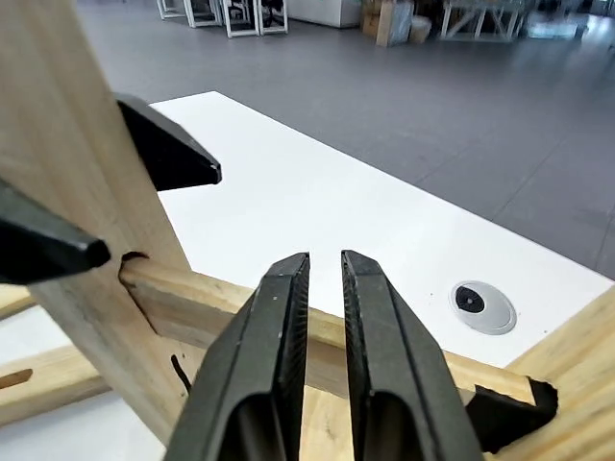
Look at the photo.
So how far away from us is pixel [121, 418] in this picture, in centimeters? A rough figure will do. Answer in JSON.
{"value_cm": 18}
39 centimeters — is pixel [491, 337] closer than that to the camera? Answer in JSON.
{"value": true}
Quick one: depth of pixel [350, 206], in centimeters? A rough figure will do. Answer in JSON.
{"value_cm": 37}
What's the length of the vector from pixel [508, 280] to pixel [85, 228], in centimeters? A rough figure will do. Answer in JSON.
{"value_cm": 33}
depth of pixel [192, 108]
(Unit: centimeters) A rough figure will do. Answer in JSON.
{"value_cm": 58}
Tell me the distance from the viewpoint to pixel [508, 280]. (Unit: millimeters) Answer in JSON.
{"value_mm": 294}
